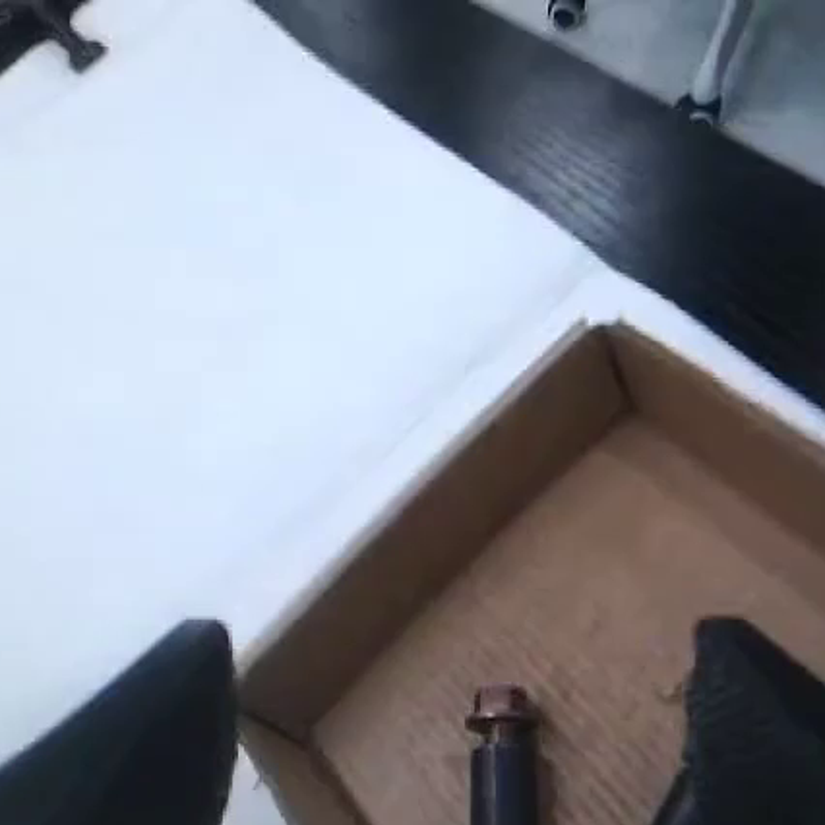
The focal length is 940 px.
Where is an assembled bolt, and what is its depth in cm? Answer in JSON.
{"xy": [500, 806], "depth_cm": 25.3}
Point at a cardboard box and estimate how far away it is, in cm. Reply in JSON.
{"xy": [428, 525], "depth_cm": 29.2}
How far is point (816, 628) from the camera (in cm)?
26.1
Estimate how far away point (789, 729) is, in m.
0.089
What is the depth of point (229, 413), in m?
0.381
